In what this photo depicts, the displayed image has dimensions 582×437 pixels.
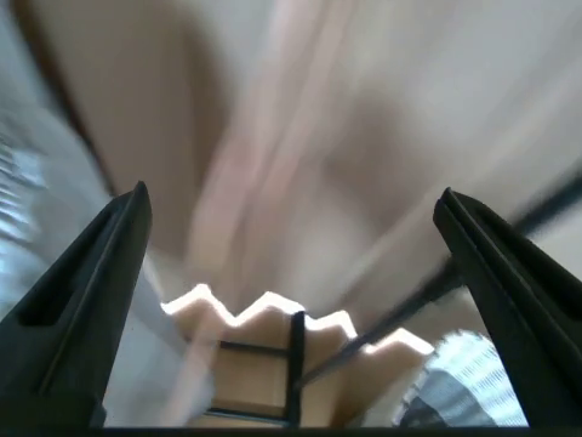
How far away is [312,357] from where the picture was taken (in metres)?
1.035

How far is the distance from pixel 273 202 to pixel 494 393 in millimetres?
540

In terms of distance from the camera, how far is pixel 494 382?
2.445 ft

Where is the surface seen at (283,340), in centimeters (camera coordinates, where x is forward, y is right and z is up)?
(103.7, -2.2, -31.9)

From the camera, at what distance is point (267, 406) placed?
951 millimetres

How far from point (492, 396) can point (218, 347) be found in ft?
1.996

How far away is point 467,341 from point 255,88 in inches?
22.35

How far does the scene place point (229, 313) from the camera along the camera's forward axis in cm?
104.3

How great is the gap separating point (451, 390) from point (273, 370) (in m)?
0.412

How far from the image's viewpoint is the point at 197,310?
1.026 metres

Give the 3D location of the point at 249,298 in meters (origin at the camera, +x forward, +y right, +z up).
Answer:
(1.097, -0.118, -0.221)

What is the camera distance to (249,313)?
1.053 m

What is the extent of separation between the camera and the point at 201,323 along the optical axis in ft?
3.330

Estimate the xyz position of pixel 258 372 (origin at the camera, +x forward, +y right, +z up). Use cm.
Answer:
(98.8, -8.2, -38.4)

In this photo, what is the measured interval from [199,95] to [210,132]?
7.2 cm

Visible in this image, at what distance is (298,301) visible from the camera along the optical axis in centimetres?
109.3

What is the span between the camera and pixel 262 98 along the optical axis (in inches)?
19.58
